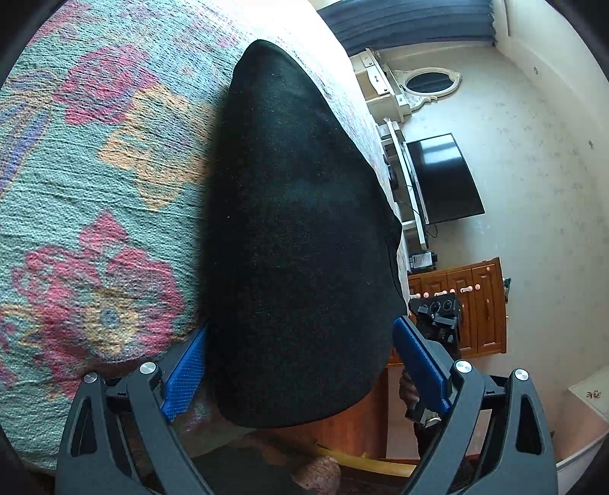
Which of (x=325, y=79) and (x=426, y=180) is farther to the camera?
(x=426, y=180)

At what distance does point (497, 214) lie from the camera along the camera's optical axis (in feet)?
4.89

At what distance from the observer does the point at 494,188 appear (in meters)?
1.51

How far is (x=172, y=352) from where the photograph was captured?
76mm

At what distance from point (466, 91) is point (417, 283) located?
2.27 m

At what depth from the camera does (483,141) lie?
1.57 m

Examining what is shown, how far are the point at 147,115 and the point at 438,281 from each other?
5.339 feet

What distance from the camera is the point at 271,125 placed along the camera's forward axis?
134 mm

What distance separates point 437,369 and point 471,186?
1.92 meters

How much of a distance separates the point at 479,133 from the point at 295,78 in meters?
2.45

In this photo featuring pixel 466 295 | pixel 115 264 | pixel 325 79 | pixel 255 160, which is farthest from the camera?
pixel 466 295

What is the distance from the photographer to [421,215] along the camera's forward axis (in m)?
1.60

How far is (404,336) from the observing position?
100 millimetres

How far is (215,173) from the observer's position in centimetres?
11.9

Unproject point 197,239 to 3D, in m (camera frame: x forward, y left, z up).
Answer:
(0.104, 0.052, 0.007)

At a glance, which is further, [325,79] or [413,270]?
[413,270]

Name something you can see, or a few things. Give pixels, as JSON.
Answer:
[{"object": "black pants", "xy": [297, 236]}, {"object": "floral bedspread", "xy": [95, 183]}]

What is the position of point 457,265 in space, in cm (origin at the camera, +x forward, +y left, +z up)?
(164.8, -125.7, -9.7)
